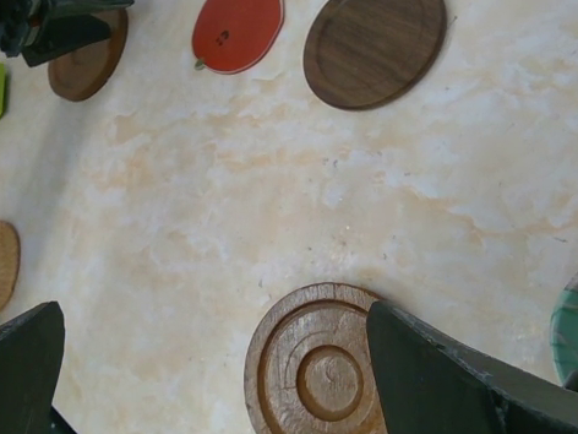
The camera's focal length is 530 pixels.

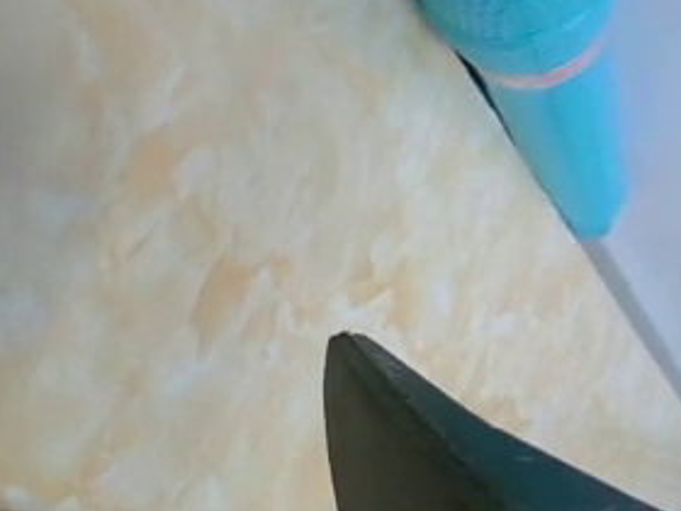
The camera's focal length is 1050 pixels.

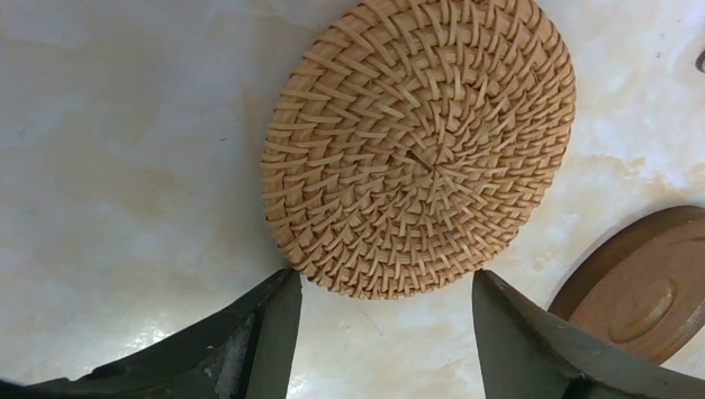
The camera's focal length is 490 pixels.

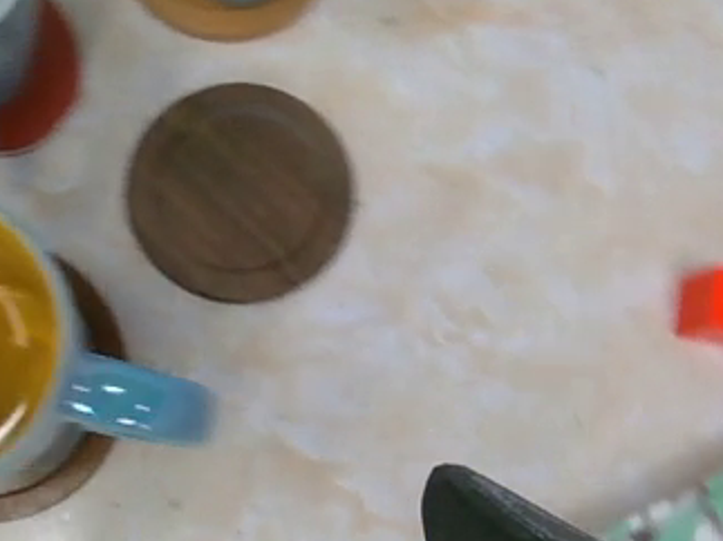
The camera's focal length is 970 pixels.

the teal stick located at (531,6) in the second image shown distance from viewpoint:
23.9 cm
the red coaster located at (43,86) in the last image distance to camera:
38.3 cm
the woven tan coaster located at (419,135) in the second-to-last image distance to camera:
13.3 cm
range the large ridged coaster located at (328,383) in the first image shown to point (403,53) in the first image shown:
19.1 cm
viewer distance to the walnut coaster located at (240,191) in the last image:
38.6 cm
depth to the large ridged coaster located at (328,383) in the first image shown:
29.4 cm
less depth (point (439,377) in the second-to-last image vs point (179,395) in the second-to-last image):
point (179,395) in the second-to-last image
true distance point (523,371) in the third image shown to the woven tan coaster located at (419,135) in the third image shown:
6.8 cm
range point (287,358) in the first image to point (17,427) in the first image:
21.6 cm
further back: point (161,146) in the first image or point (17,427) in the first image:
point (161,146) in the first image
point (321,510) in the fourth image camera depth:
37.0 cm
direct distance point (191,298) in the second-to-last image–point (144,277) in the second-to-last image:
1.5 cm
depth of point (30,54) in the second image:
15.5 cm
